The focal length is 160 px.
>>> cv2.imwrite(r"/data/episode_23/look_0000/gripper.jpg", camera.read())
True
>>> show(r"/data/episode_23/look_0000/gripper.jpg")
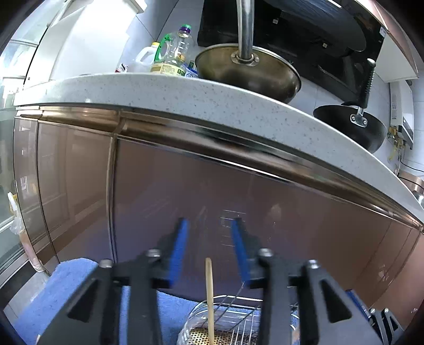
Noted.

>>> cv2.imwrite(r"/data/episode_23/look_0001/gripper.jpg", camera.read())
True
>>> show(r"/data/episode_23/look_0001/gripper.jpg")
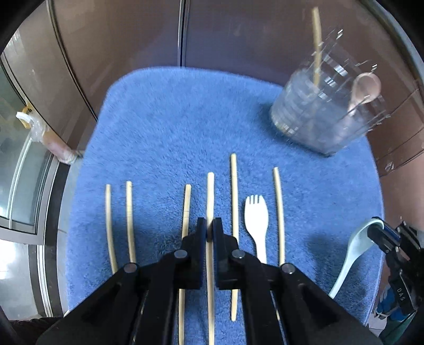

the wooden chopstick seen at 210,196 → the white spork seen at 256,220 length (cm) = 5
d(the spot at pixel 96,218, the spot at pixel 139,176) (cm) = 7
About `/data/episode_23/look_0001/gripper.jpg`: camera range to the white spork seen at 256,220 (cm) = 16
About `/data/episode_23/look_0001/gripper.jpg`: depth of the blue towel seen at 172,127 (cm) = 19
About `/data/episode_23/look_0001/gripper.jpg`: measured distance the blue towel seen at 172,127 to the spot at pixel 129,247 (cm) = 15
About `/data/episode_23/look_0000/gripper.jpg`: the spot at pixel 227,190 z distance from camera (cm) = 18
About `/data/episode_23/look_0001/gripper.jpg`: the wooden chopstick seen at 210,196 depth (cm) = 16
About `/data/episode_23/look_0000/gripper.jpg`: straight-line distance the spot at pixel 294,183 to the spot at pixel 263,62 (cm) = 28
